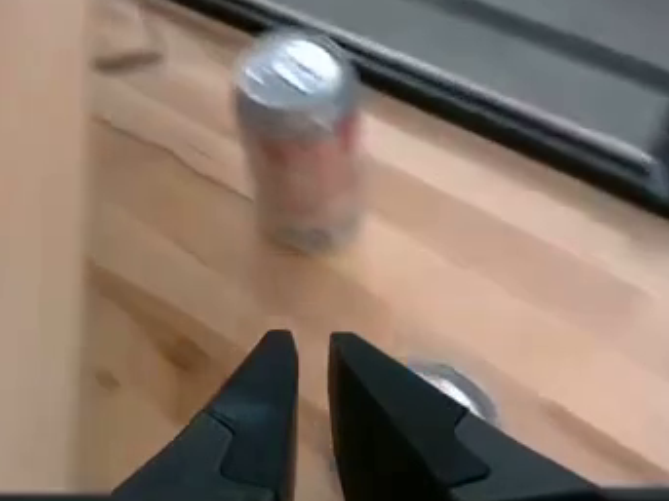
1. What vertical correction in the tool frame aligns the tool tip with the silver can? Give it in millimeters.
up 13mm
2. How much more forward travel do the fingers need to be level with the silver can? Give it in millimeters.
202mm
